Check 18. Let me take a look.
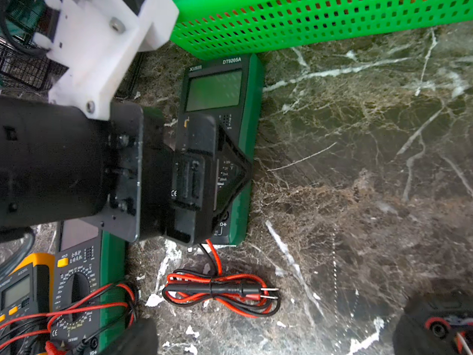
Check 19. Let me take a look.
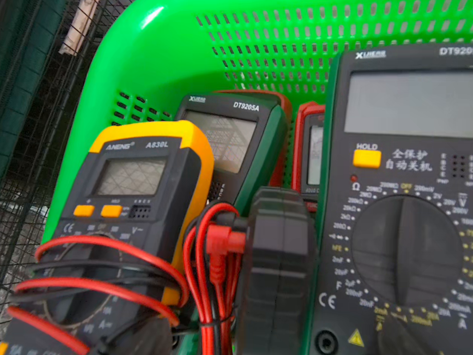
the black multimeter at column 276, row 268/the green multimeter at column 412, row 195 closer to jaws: black multimeter
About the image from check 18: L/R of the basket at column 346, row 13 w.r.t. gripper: right
